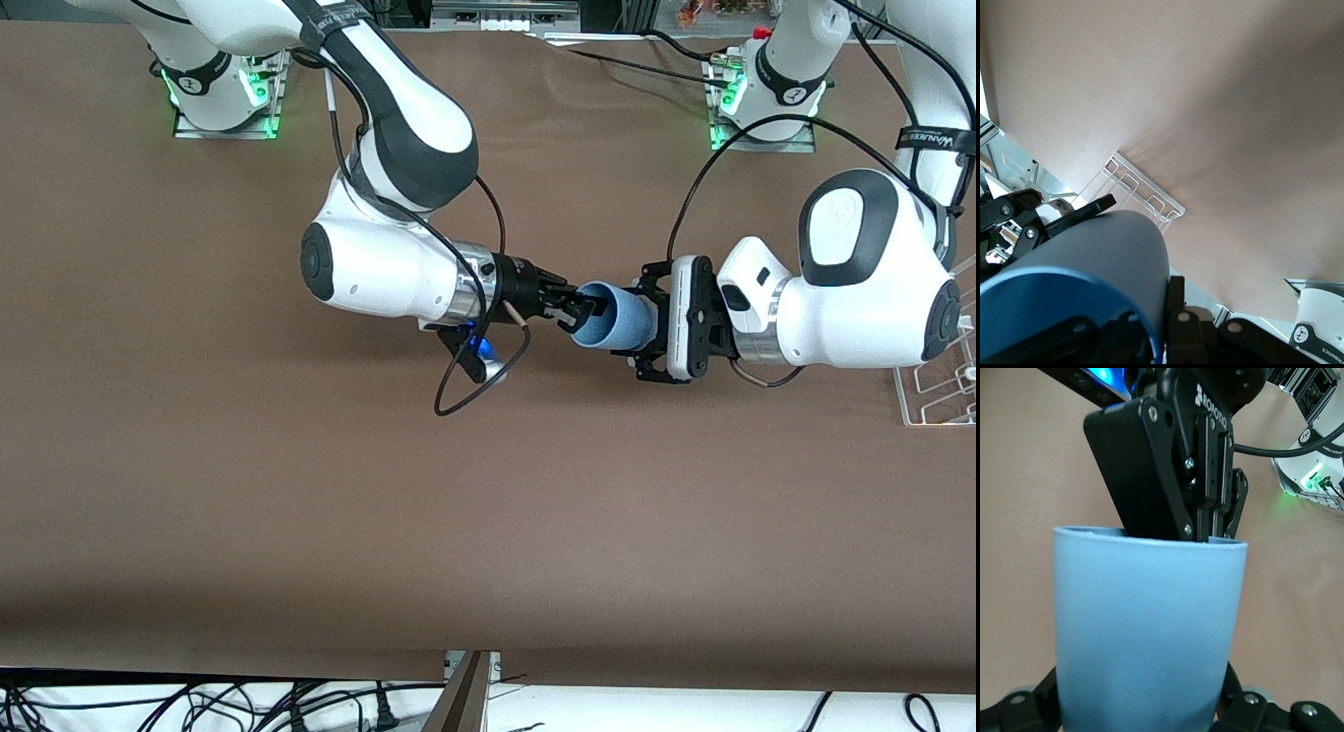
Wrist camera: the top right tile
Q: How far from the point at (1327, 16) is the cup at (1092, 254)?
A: 30.8cm or so.
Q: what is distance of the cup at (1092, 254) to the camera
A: The cup at (1092, 254) sits about 12.3cm away.
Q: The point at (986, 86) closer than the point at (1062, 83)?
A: no
